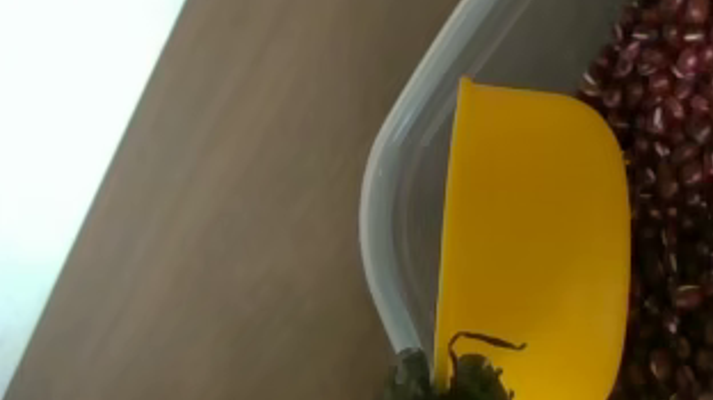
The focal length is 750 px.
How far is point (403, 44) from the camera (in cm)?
33.1
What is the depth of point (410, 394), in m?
0.078
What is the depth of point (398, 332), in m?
0.201
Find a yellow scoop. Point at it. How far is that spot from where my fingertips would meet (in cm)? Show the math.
Where the fingertips would meet: at (449, 390), depth ≈ 9.5 cm
Yellow scoop: at (535, 222), depth ≈ 11.9 cm
Ahead = object depth − fingertip depth = 11.9 − 9.5 = 2.4 cm
Right of the fingertips ≈ 1.4 cm
Down from the fingertips ≈ -1.8 cm
Distance = √(ahead² + right² + down²) = √(2.4² + 1.4² + (-1.8)²) = 3.3 cm
